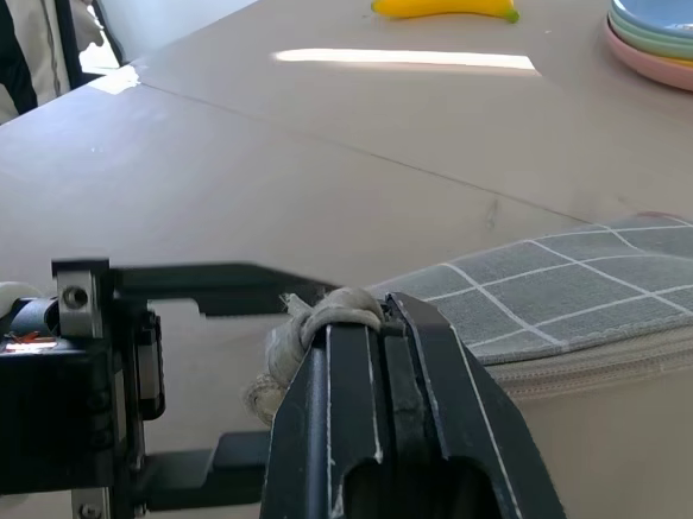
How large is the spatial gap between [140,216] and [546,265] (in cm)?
26.2

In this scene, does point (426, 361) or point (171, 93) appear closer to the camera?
point (426, 361)

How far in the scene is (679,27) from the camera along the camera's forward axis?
33.8cm

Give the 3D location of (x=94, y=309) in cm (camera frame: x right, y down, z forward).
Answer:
(-6.4, 1.3, 11.6)

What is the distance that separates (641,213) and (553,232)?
4.8cm

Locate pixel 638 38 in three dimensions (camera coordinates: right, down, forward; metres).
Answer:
(0.212, -0.160, 0.351)

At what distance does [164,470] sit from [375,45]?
18.20 inches

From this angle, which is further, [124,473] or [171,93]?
[171,93]

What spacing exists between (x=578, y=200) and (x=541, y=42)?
9.02 inches

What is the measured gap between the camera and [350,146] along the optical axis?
13.94 inches

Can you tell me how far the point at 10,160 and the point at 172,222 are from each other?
9.25 inches

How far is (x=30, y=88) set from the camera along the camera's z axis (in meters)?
0.851

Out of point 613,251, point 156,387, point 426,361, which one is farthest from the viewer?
point 613,251

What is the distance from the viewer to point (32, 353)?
0.102 meters

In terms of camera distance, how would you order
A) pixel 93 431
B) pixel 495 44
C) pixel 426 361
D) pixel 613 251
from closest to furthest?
pixel 426 361 → pixel 93 431 → pixel 613 251 → pixel 495 44

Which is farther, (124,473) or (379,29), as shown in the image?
(379,29)

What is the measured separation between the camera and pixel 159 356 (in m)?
0.144

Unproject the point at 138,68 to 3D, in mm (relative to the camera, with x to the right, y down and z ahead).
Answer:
(-246, -227, 548)

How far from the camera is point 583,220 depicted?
259 mm

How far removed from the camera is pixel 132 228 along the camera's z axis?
1.038 ft

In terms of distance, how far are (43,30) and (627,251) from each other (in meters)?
0.971

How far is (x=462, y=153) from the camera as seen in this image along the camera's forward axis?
1.068ft

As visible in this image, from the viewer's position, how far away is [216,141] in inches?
15.49
